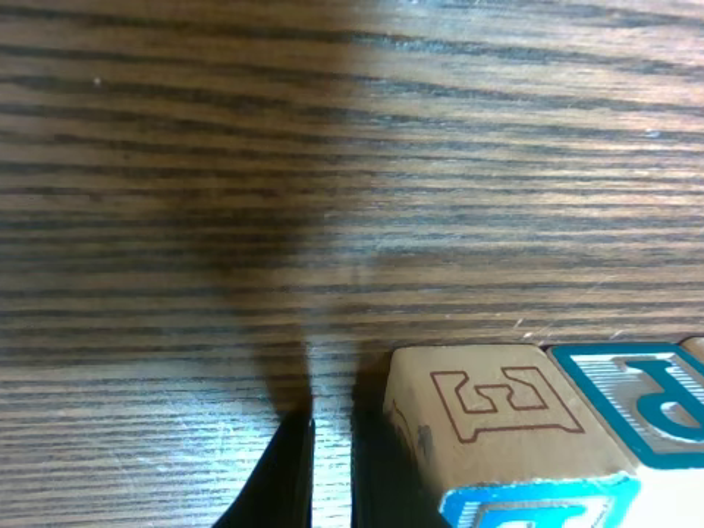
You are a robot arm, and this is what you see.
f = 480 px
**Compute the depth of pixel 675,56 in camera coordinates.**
approximately 7.2 centimeters

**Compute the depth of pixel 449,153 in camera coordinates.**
approximately 7.3 centimeters

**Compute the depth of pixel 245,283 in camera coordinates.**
approximately 7.8 centimeters

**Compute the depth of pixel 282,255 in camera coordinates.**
approximately 7.7 centimeters

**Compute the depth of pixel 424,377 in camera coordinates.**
approximately 8.3 centimeters

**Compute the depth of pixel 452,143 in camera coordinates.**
approximately 7.2 centimeters

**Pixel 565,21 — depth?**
approximately 6.7 centimeters

